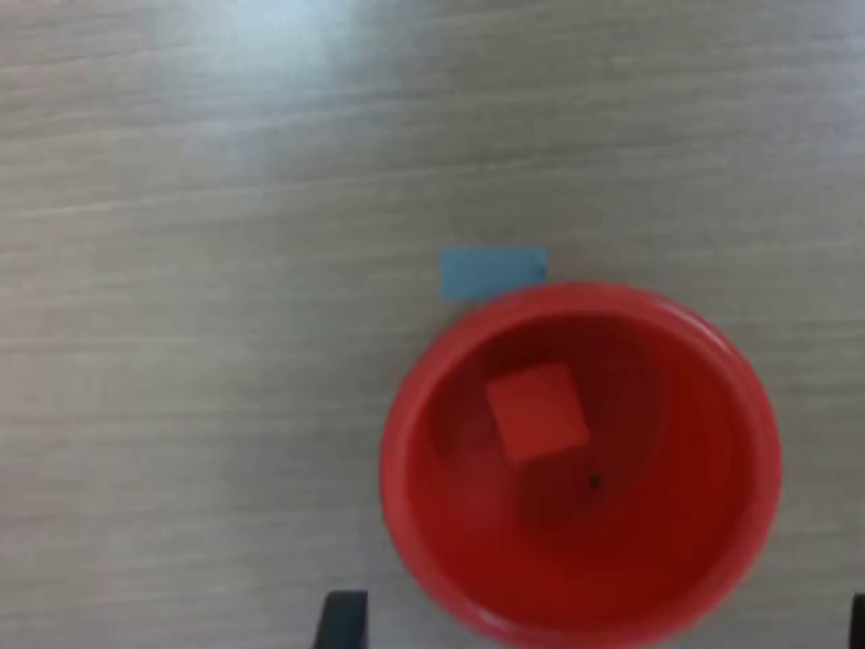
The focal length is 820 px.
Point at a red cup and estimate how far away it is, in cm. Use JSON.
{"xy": [592, 530], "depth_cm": 25.8}
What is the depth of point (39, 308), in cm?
26.7
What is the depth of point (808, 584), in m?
0.281
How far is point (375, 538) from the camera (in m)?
0.280
